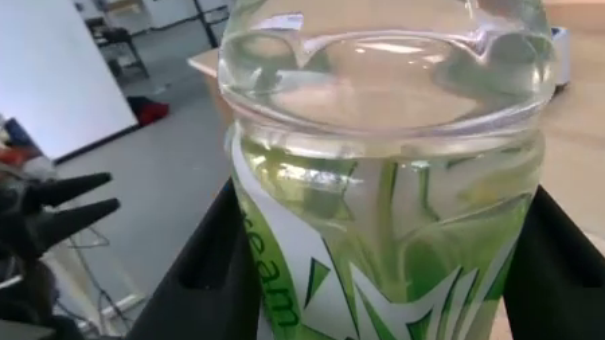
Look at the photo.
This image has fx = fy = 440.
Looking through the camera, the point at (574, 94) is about 0.47 m away.
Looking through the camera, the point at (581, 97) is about 0.46 m away.
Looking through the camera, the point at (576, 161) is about 0.38 m away.
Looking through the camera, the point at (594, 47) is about 0.55 m away.
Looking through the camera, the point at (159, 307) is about 0.08 m away.
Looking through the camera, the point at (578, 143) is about 0.40 m away.
